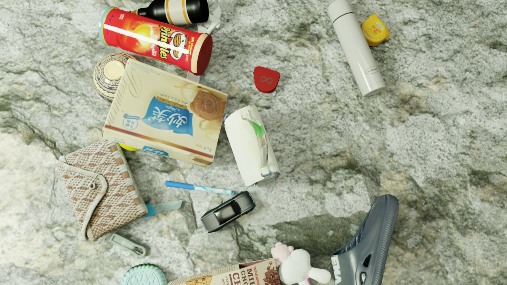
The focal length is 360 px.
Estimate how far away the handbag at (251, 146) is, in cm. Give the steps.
Opposite edges: (238, 109), (262, 180)
Actual span across the line of sight ≈ 14.1 cm
Span in pixels = sqrt((262 - 238)^2 + (180 - 109)^2) = 75 px
Distance from the camera = focal length * actual span / span in pixels = 360 * 14.1 / 75 = 67.7 cm
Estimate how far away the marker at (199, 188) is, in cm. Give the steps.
Opposite edges: (165, 183), (234, 193)
Actual span across the line of sight ≈ 14.4 cm
Span in pixels = sqrt((234 - 165)^2 + (193 - 183)^2) = 70 px
Distance from the camera = focal length * actual span / span in pixels = 360 * 14.4 / 70 = 74.1 cm
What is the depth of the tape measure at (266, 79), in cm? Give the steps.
Opposite edges: (266, 67), (266, 93)
Actual span across the line of sight ≈ 5.6 cm
Span in pixels = 93 - 67 = 26 px
Distance from the camera = focal length * actual span / span in pixels = 360 * 5.6 / 26 = 77.5 cm
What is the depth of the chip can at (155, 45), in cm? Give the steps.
Opposite edges: (99, 25), (210, 56)
Actual span across the line of sight ≈ 23.6 cm
Span in pixels = sqrt((210 - 99)^2 + (56 - 25)^2) = 115 px
Distance from the camera = focal length * actual span / span in pixels = 360 * 23.6 / 115 = 73.9 cm
